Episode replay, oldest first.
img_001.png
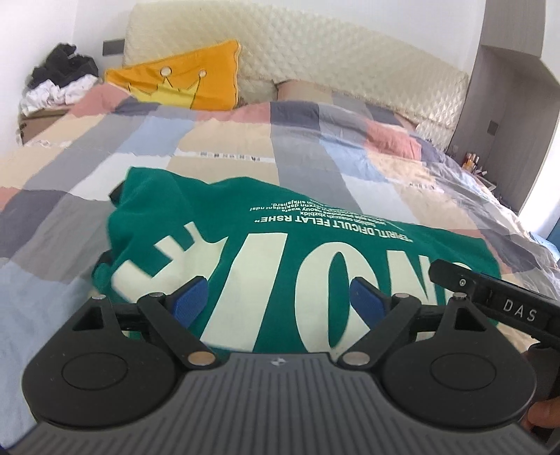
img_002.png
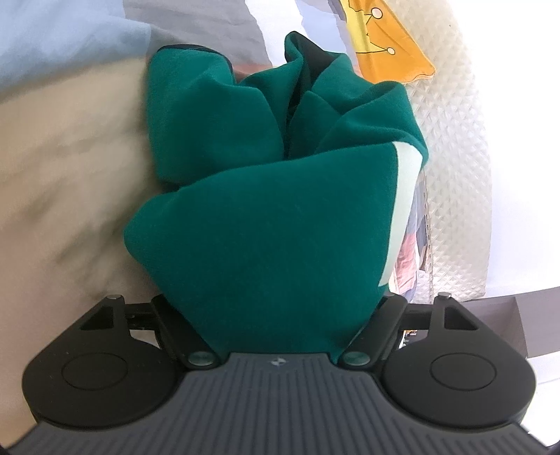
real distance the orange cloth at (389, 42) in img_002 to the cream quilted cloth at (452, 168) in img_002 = 604 mm
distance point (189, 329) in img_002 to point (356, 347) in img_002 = 50 mm
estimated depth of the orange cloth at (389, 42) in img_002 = 742 mm
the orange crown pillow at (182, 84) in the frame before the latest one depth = 900 mm
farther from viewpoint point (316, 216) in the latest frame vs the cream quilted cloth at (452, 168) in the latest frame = the cream quilted cloth at (452, 168) in the latest frame
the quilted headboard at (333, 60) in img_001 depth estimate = 1048 mm
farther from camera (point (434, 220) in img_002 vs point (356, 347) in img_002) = point (434, 220) in img_002
